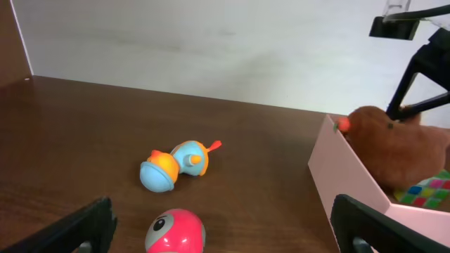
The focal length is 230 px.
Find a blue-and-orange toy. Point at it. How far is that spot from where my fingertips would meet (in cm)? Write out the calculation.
Where the fingertips would meet: at (223, 207), depth ≈ 9.5 cm
Blue-and-orange toy: at (186, 161), depth ≈ 32.9 cm
Ahead = object depth - fingertip depth = 32.9 - 9.5 = 23.4 cm
Right of the fingertips ≈ -5.5 cm
Down from the fingertips ≈ 1.5 cm
Total distance = sqrt(ahead^2 + right^2 + down^2) = sqrt(23.4^2 + (-5.5)^2 + 1.5^2) = 24.1 cm
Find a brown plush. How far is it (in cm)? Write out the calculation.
Pixel: (402, 150)
Edges: (389, 188), (402, 122)
Size in the image = sqrt((402 - 389)^2 + (188 - 122)^2) = 67 px
Real size ≈ 9.5 cm
Distance from the camera = focal length * real size / size in the image = 230 * 9.5 / 67 = 32.6 cm
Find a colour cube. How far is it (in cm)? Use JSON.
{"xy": [425, 195], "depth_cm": 33.4}
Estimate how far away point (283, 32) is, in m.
0.54
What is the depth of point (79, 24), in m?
0.56
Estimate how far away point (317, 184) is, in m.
0.36
